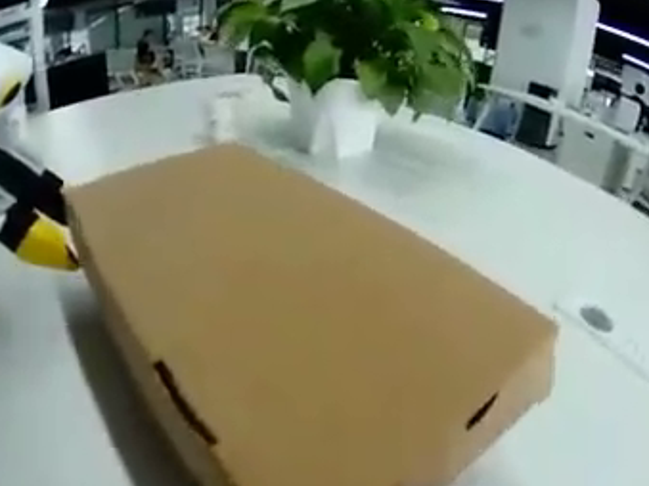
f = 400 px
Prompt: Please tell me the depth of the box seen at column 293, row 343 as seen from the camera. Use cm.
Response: The camera is 13 centimeters from the box seen at column 293, row 343.

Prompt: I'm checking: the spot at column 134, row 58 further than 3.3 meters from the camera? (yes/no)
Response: Yes

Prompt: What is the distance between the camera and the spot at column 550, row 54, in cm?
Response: That's 426 centimeters.

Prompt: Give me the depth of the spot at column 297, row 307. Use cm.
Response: About 15 centimeters.

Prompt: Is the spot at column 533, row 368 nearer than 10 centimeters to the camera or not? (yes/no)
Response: No

